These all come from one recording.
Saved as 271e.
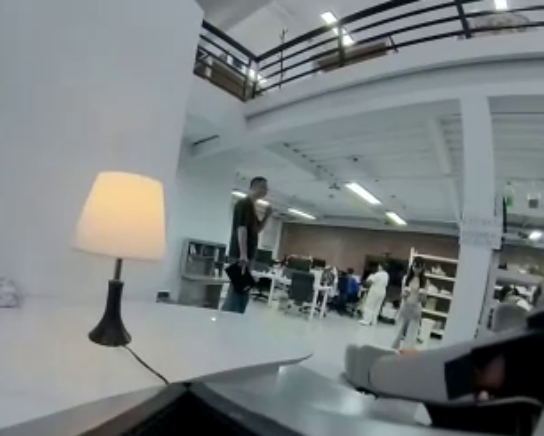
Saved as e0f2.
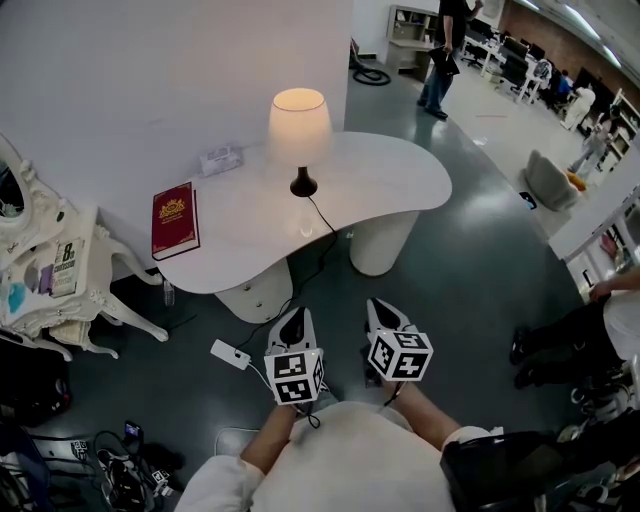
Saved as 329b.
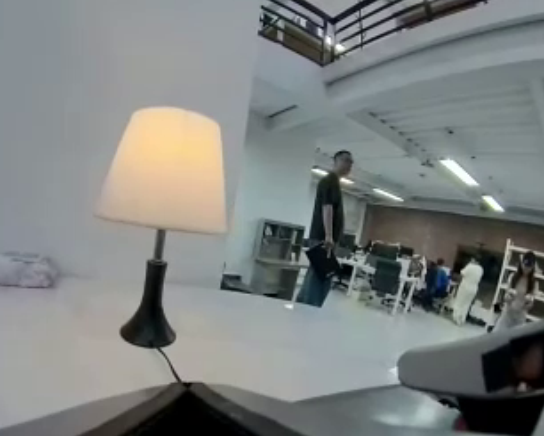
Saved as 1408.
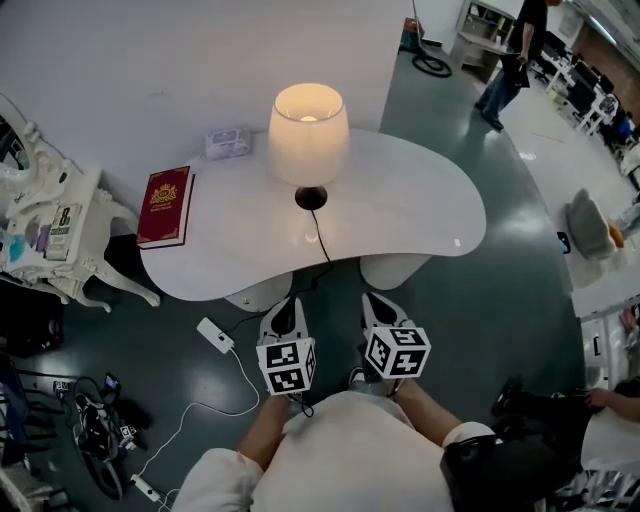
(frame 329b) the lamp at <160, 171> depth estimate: 0.33 m
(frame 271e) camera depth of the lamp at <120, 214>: 0.45 m
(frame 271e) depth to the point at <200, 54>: 3.11 m
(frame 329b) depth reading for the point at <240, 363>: 0.40 m
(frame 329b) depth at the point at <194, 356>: 0.38 m
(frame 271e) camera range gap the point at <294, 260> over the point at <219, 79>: 2.58 m
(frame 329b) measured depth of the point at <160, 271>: 0.40 m
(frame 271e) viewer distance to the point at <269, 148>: 3.81 m
